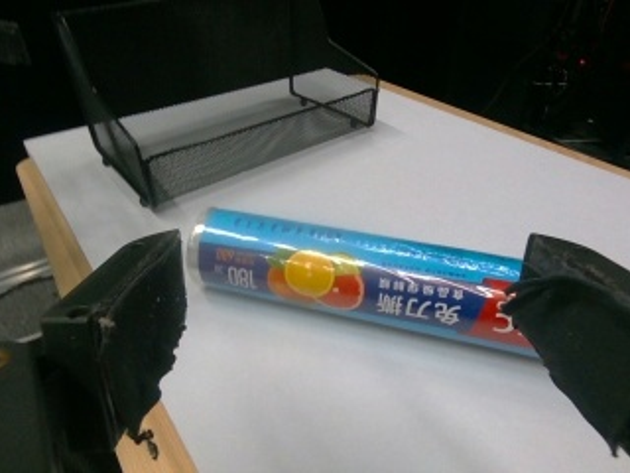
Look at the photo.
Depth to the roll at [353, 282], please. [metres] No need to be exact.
The depth is 0.27 metres.

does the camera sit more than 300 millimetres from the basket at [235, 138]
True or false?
true

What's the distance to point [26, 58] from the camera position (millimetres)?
Point [26, 58] sits about 284 millimetres away.

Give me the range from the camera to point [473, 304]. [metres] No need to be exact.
Its depth is about 0.26 metres.

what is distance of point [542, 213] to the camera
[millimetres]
417 millimetres or so.

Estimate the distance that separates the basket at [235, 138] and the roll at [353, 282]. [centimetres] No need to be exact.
I'd say 24 centimetres.

